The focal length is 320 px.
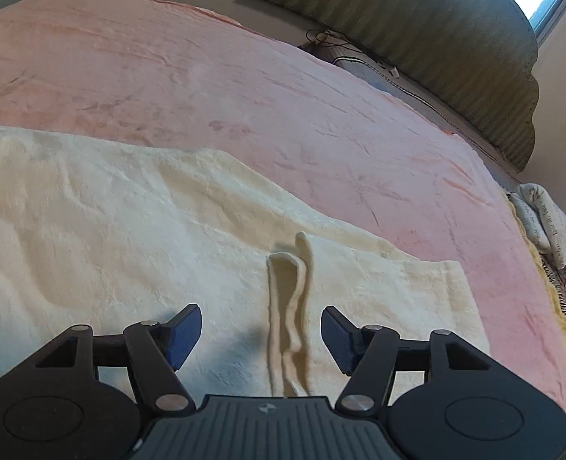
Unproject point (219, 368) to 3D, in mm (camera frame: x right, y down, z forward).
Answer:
(-34, 75, 158)

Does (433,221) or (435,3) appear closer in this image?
(433,221)

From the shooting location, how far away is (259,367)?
0.555ft

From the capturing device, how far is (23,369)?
0.056 meters

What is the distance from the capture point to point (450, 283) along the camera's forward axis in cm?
32.9

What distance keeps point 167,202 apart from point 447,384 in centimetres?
18.7

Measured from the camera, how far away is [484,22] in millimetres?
1127

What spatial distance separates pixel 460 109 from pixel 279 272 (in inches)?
73.89

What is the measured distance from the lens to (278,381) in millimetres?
168

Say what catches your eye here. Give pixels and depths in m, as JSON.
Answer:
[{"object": "green padded headboard", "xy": [439, 38], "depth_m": 1.246}, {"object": "pink blanket", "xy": [227, 79], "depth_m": 0.383}]

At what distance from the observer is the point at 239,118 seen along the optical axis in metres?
0.337

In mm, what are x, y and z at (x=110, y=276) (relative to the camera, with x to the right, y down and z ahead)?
(-93, 25, 154)

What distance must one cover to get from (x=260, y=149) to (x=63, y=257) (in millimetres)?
222

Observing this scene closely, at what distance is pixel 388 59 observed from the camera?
1.373 m

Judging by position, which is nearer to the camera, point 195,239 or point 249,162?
point 195,239

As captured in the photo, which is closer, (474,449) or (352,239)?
(474,449)

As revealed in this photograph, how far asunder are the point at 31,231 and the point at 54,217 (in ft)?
0.057

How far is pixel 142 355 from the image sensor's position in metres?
0.076
